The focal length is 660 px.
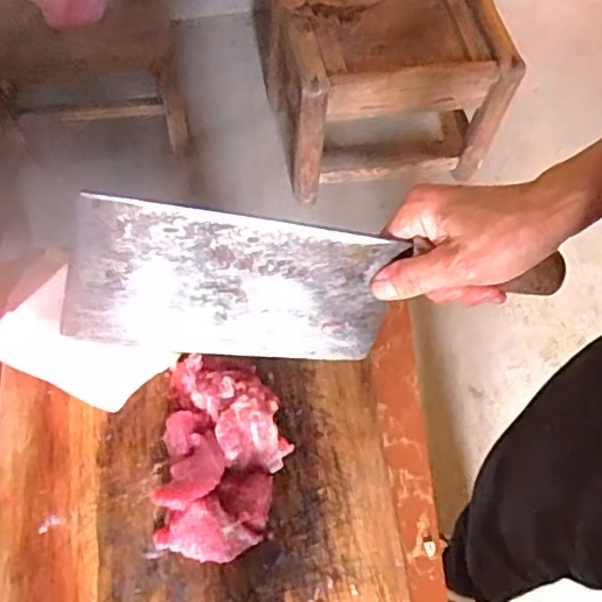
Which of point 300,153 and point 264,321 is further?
point 300,153

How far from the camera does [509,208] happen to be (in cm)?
35.8

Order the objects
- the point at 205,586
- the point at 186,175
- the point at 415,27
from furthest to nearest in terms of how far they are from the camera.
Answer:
the point at 186,175, the point at 415,27, the point at 205,586

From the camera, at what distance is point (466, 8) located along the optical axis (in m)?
1.144

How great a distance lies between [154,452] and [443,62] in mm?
881

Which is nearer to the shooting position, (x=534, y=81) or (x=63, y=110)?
(x=63, y=110)

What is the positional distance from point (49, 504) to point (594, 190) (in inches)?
15.74

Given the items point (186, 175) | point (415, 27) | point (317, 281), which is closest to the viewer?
point (317, 281)

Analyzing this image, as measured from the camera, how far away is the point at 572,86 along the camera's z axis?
148.2 cm

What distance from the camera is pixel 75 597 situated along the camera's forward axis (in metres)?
0.435

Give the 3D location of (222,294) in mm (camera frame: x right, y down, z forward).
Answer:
(-46, -4, 384)

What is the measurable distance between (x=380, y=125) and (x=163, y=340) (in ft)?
3.387

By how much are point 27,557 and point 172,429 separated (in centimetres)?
12.0

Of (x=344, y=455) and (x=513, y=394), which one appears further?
(x=513, y=394)

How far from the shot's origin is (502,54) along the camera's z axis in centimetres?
110.4

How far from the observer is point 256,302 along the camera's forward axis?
15.46 inches

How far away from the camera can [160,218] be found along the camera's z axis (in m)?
0.344

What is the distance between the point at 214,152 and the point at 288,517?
1.051m

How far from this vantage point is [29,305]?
478 millimetres

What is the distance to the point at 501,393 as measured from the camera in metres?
1.171

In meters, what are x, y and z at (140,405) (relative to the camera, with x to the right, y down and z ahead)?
(-0.118, 0.076, 0.488)

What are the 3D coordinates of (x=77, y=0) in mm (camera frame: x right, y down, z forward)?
(-382, -514, 1078)

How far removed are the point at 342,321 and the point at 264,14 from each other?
1.255m
